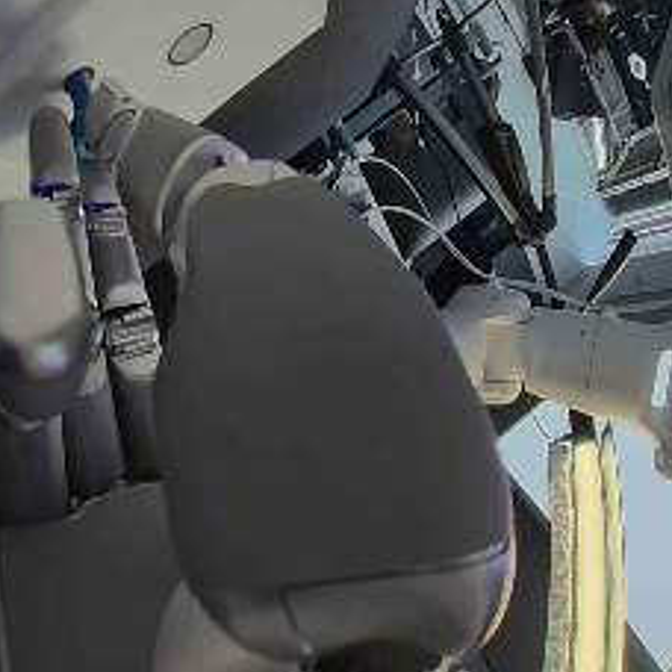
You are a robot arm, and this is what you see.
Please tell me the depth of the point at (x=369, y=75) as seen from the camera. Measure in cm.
~47.6 cm.
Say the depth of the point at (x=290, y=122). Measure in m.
~0.417 m.
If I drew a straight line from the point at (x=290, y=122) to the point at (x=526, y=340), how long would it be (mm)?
~351 mm.
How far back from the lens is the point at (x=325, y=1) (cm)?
~19.9 cm.
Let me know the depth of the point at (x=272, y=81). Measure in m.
~0.267 m.
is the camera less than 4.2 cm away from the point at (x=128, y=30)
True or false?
False.
